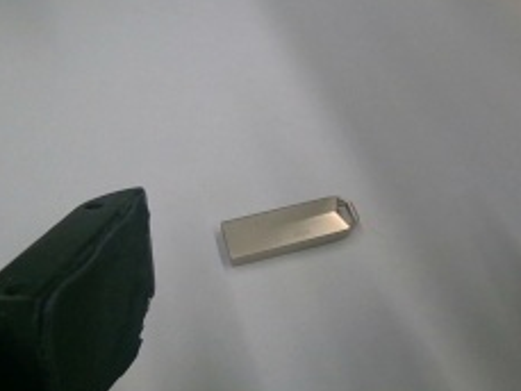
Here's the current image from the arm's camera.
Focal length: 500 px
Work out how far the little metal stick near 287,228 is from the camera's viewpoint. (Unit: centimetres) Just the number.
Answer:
14.2
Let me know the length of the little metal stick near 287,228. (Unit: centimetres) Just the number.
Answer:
4.0
